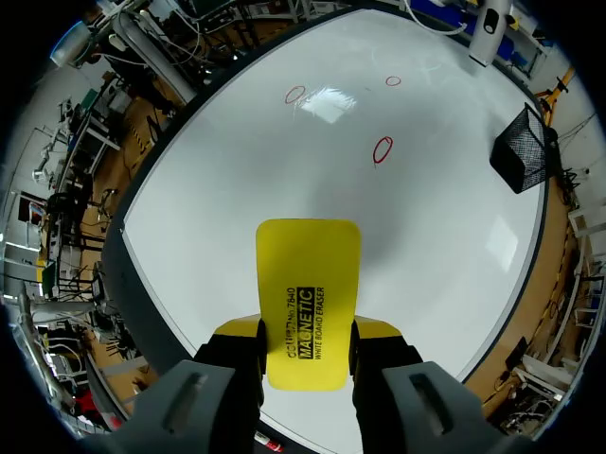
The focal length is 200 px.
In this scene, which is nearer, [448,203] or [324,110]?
[448,203]

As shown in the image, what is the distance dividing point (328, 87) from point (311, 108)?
5.1cm

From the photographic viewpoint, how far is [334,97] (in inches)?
9.10

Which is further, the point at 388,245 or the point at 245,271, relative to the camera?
the point at 245,271

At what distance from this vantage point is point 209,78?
39.38 inches

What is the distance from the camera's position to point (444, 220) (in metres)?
0.18

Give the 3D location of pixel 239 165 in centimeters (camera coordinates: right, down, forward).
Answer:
(-8.8, -8.4, 23.6)

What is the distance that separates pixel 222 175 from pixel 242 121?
9.0 centimetres

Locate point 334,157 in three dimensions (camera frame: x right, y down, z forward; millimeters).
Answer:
(30, -85, 215)

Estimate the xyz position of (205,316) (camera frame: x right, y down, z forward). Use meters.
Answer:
(-0.128, 0.107, 0.211)

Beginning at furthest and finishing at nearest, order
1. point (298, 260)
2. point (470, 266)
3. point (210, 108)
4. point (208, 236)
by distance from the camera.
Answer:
point (210, 108), point (208, 236), point (470, 266), point (298, 260)

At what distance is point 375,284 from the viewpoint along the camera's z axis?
7.34 inches

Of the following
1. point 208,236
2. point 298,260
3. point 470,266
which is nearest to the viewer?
point 298,260

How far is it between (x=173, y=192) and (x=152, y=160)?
128 millimetres

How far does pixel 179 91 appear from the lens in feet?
2.08

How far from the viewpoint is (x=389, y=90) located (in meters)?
0.22

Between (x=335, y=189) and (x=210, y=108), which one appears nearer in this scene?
(x=335, y=189)

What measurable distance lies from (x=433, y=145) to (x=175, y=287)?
1.278 ft

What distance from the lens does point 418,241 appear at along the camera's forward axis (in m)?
0.18

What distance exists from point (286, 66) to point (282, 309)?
0.37 metres

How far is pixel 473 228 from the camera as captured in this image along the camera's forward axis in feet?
0.57

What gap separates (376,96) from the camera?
221 mm

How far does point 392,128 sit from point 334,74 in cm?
13.8
